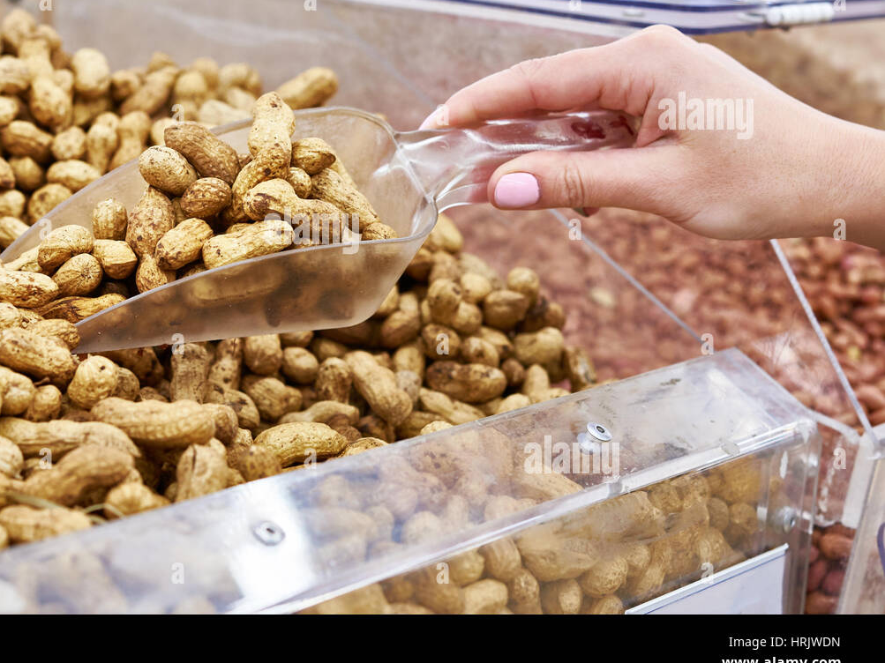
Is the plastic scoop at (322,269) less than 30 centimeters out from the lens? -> No.
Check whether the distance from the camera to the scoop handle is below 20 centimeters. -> No.
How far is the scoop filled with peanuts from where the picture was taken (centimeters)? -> 48.4
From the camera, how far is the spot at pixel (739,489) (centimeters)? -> 47.1
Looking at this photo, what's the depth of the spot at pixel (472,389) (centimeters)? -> 54.1
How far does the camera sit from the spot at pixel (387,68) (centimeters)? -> 69.5
